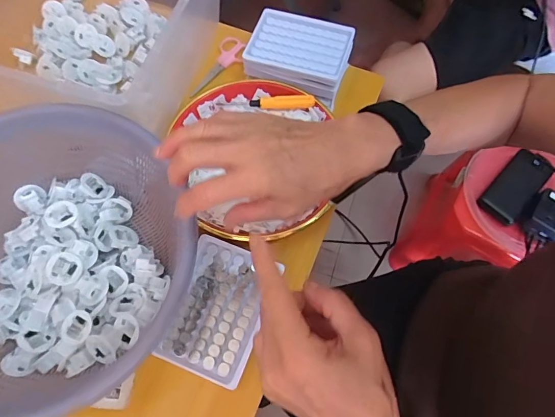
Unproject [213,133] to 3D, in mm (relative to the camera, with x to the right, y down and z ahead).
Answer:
(-45, -52, 283)

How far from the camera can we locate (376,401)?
233 mm

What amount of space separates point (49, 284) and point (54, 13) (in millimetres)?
409

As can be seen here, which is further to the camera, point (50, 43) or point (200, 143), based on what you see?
point (50, 43)

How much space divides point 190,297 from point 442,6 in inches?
48.68

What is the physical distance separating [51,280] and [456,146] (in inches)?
16.12

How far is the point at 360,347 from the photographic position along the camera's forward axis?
0.783ft

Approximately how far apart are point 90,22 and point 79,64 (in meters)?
0.074

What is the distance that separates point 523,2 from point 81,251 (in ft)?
2.854

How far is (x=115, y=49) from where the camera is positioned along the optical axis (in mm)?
569

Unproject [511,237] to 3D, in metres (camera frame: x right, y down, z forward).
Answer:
(0.411, 0.051, 0.709)

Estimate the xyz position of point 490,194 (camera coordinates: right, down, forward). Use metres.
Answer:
(0.396, -0.026, 0.748)

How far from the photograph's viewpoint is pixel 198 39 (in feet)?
1.979

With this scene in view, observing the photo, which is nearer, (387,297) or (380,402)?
(380,402)

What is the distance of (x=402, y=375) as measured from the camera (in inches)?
19.14

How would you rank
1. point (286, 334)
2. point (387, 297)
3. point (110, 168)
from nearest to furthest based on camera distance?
1. point (286, 334)
2. point (110, 168)
3. point (387, 297)

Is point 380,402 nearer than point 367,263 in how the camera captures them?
Yes

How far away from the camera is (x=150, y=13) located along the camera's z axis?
589mm

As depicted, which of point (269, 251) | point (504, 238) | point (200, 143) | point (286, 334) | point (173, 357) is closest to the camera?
point (286, 334)

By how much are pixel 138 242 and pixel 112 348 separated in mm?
122

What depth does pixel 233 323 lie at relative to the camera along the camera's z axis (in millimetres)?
398

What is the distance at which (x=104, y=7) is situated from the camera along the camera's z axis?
0.584 m

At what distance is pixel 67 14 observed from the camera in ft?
1.915
